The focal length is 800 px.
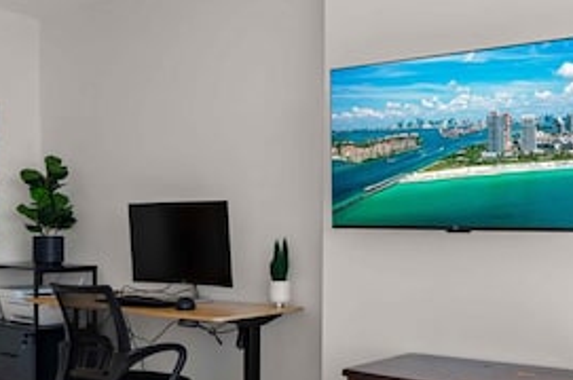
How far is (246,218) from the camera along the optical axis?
403 cm

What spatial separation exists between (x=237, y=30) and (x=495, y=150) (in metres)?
1.74

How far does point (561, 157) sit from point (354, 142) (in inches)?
34.6

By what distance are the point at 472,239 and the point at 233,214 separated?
142 centimetres

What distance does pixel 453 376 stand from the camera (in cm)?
266

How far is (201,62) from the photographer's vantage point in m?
4.32

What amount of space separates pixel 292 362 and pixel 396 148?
126cm

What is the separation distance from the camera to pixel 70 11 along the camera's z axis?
5.06 meters

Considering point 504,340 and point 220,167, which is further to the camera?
point 220,167

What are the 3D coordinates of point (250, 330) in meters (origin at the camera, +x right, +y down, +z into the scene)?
(-0.16, 0.63, 3.55)

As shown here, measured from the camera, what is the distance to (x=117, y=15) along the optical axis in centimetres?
480

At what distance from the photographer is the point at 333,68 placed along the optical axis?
3.50 m

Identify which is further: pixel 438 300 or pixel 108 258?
pixel 108 258

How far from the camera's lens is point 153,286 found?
4.43m

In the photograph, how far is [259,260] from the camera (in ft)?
13.0

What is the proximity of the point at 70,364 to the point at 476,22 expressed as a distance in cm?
230

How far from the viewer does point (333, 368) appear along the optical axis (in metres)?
3.44

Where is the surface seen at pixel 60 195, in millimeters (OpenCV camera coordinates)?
(-1347, 37, 4861)

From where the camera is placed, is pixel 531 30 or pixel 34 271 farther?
pixel 34 271

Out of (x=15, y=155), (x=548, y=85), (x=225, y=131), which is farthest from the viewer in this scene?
(x=15, y=155)

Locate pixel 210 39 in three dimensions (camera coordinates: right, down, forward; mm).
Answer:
(-394, -784, 4283)

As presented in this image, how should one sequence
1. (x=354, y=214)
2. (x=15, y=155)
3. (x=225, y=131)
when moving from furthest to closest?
1. (x=15, y=155)
2. (x=225, y=131)
3. (x=354, y=214)

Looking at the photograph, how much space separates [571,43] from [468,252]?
860mm
